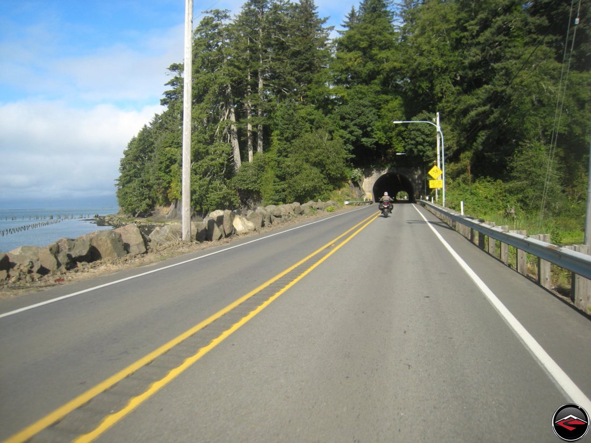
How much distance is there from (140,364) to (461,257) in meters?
10.3

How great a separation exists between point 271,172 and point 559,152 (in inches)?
1385

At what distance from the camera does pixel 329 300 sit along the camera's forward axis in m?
7.66

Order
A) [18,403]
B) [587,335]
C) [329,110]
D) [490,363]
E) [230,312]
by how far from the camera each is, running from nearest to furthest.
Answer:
[18,403] < [490,363] < [587,335] < [230,312] < [329,110]

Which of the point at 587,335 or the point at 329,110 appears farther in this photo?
the point at 329,110

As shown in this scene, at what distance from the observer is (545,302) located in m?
7.44

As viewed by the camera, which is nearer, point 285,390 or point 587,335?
point 285,390

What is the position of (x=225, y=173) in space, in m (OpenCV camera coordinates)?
(-9.99, -6.86, 62.41)

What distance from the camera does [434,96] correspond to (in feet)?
205

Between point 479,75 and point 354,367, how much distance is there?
5893 cm

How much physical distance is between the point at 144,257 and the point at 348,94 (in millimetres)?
60556

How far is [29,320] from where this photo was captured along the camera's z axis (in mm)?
6938

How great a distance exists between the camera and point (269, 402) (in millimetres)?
3895

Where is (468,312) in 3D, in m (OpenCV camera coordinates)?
(2.72, 1.42, 6.81)

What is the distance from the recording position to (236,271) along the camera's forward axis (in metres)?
10.9

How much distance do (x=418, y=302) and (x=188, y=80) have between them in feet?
46.6

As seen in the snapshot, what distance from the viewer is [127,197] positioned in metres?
79.1

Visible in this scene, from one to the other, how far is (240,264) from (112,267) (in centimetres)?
393

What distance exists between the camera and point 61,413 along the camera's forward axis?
149 inches

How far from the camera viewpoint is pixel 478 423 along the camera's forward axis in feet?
11.6

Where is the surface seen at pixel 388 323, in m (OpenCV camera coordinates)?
(1.34, 1.47, 6.27)

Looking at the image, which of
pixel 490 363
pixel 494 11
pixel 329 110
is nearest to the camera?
pixel 490 363

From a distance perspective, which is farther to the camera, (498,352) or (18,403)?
(498,352)
